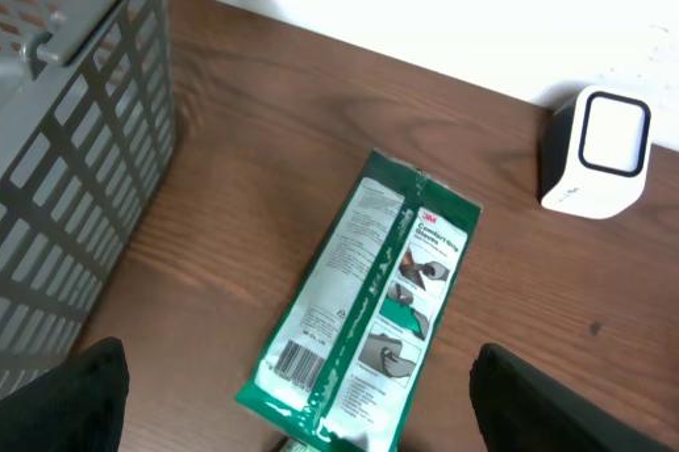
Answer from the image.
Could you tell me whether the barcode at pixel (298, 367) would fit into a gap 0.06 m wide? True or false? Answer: True.
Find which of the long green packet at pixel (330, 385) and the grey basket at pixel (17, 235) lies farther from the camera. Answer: The long green packet.
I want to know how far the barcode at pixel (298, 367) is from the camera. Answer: 36.3 cm.
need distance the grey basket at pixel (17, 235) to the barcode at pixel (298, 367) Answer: 24.0 cm.
